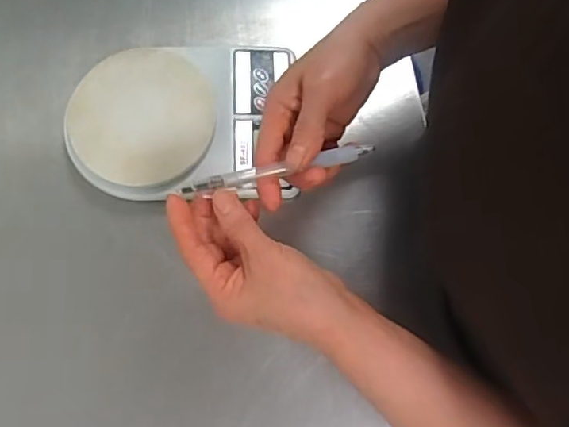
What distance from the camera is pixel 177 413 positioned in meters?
0.51

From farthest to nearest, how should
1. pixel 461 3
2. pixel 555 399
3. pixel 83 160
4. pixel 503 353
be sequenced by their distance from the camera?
pixel 83 160 > pixel 461 3 > pixel 503 353 > pixel 555 399

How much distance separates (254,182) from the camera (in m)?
0.41

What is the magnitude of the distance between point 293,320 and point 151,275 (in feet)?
0.73

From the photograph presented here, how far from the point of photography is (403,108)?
0.57 metres

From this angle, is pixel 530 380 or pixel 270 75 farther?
pixel 270 75

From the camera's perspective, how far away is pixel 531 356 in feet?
0.92

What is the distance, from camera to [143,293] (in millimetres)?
545

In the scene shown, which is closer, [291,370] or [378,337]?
[378,337]

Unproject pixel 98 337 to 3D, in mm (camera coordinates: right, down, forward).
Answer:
(-178, 118, 556)

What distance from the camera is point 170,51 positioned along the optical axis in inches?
21.86

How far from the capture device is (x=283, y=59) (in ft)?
1.86

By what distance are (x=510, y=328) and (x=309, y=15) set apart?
0.42m

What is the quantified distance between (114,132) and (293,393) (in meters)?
0.28

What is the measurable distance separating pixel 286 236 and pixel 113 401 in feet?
0.71

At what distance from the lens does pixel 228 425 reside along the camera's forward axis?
0.51 metres

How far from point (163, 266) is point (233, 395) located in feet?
0.43

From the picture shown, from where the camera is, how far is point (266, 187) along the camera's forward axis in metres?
0.41

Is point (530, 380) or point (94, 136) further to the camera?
point (94, 136)

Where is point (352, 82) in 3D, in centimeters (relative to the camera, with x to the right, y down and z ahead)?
(4.8, -9.3, 40.1)

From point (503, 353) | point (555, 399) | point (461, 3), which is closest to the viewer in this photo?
point (555, 399)

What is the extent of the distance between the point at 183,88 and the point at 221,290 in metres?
0.24

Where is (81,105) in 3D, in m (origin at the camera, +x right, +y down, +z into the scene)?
(-0.191, -0.101, 0.527)
